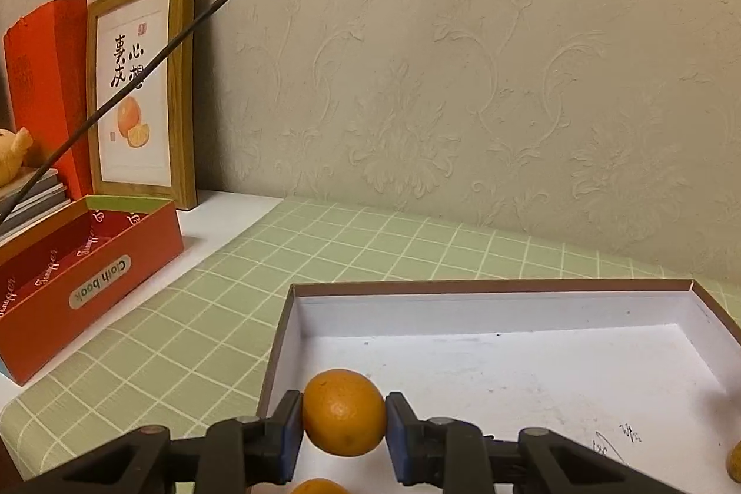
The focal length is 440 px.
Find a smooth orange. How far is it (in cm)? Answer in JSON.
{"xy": [345, 412], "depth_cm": 13.7}
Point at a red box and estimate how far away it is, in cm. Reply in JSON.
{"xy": [21, 303], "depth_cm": 26.7}
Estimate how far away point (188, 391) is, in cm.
27.3
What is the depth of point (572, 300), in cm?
29.5
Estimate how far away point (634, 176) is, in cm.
37.4
